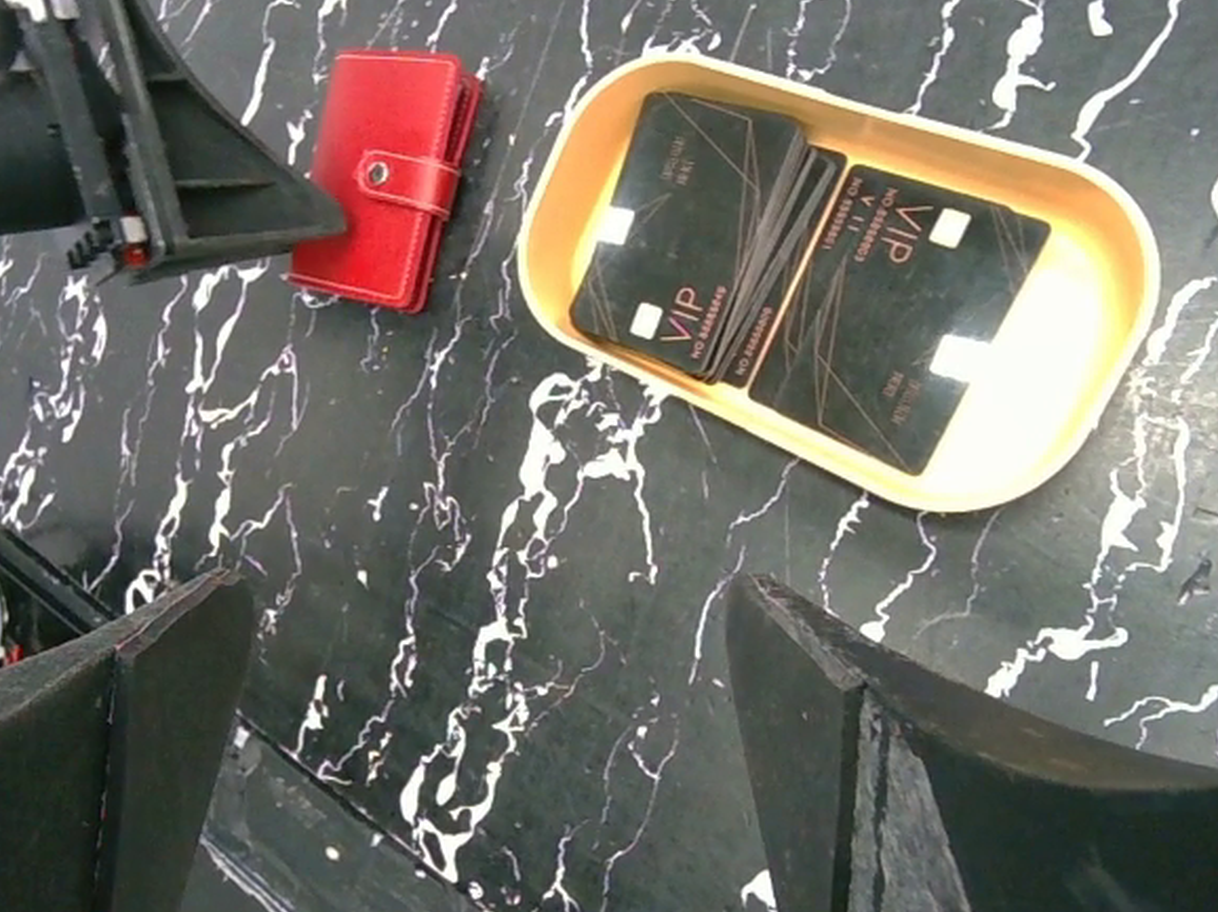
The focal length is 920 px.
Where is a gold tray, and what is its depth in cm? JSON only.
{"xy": [1084, 308], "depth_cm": 26.6}
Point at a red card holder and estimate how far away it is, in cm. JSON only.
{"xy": [401, 102], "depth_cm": 38.2}
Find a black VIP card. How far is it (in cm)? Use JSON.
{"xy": [921, 260], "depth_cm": 29.0}
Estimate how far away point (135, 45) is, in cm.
31.7
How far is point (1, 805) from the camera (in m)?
0.077
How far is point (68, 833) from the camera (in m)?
0.088
